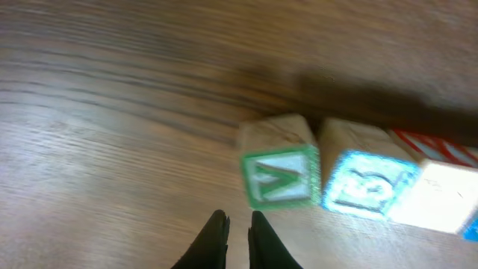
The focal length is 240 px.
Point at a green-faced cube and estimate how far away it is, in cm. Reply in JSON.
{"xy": [279, 161], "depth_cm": 9.1}
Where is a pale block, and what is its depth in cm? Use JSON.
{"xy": [370, 171], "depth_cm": 9.0}
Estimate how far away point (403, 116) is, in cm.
11.2
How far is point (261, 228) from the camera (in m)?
0.07
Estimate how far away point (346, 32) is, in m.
0.10
